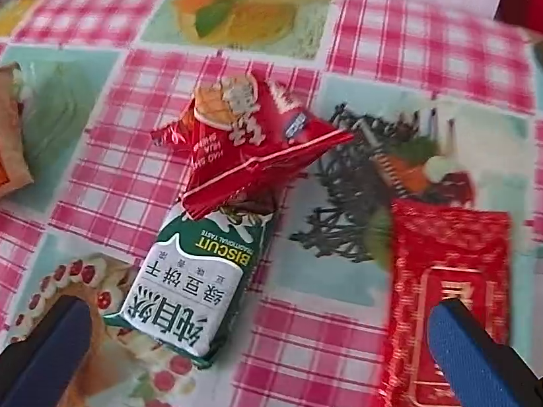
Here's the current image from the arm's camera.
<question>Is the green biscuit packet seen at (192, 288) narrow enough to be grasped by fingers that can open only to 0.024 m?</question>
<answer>No</answer>
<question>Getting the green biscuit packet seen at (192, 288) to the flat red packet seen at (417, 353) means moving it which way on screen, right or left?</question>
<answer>Right</answer>
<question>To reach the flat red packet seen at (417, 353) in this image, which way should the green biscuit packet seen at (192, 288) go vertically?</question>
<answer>Down</answer>
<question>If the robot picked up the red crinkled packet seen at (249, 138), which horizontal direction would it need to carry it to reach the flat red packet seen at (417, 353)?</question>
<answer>Right</answer>
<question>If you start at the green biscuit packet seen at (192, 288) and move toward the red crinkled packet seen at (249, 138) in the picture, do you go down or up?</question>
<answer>Up</answer>
